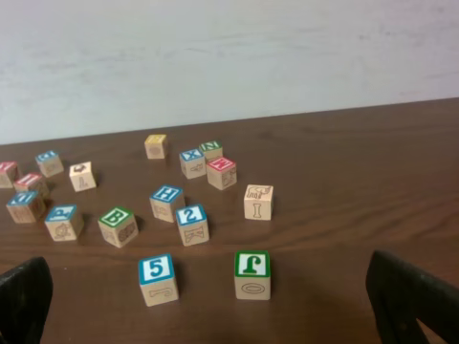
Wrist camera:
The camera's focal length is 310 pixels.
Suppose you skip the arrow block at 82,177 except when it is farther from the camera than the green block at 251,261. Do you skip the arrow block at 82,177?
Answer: no
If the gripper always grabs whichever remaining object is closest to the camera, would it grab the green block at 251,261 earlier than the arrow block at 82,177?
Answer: yes
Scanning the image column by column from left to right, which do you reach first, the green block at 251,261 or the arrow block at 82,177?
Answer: the arrow block
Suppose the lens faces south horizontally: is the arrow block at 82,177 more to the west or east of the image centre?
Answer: east
